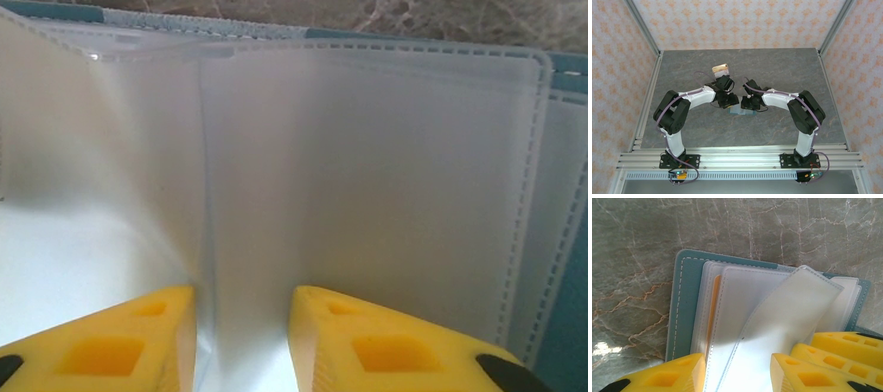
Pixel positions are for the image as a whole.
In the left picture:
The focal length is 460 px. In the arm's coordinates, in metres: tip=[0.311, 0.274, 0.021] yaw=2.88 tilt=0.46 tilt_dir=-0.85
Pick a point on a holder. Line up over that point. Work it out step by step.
Holder: pixel (587, 76)
Spot straight below the gripper: (249, 304)
Gap right in the picture ≈ 0.053 m
Gap up in the picture ≈ 0.047 m
Picture right, in the arm's axes = (cos(yaw), sin(yaw)) = (cos(2.88), sin(2.88)) = (-0.966, 0.259)
Picture up, in the arm's axes = (-sin(yaw), cos(yaw)) = (-0.259, -0.966)
Move = gap right · picture right + gap up · picture up = 0.053 · (-0.966, 0.259) + 0.047 · (-0.259, -0.966) = (-0.063, -0.032) m
Target = tip + move = (0.311, 0.274) + (-0.063, -0.032) = (0.248, 0.242) m
Distance to move = √((-0.063)² + (-0.032)²) = 0.071 m
Lined up before moving (within 0.02 m)? 0.071 ≥ 0.02, so no
